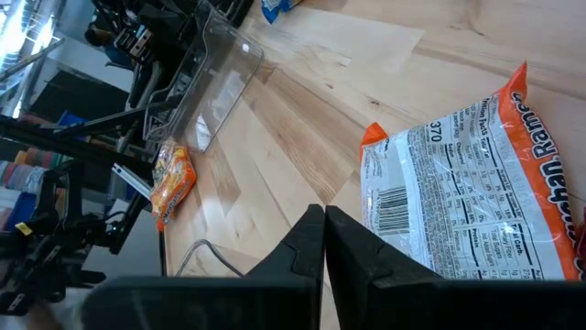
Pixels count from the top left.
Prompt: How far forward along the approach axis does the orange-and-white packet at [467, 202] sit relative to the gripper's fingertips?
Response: The forward distance from the fingertips along the tool axis to the orange-and-white packet is 1.8 inches.

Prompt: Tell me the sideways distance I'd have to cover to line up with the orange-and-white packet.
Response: Compared with the fingertips, the orange-and-white packet sits off to the side by 3.1 inches to the right.

